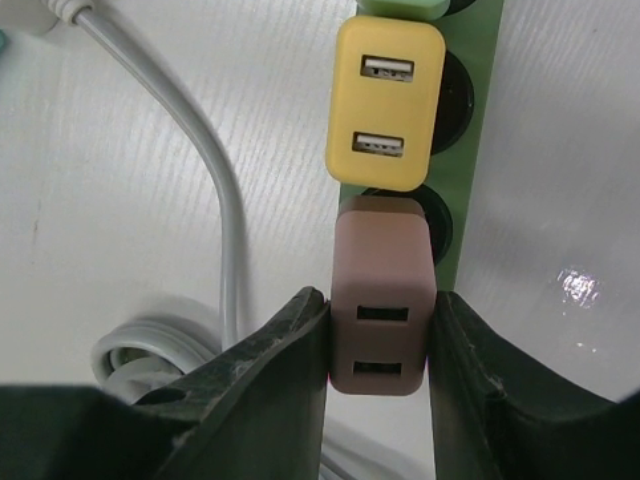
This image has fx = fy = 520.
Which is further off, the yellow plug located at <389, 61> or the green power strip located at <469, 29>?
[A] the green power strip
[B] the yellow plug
[A] the green power strip
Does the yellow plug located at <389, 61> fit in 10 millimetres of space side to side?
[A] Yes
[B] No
[B] No
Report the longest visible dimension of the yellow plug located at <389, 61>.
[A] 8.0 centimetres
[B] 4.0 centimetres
[B] 4.0 centimetres
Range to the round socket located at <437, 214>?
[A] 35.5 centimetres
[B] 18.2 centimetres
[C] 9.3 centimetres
[B] 18.2 centimetres
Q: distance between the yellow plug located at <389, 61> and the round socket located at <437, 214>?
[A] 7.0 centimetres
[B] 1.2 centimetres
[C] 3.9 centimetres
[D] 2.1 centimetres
[A] 7.0 centimetres
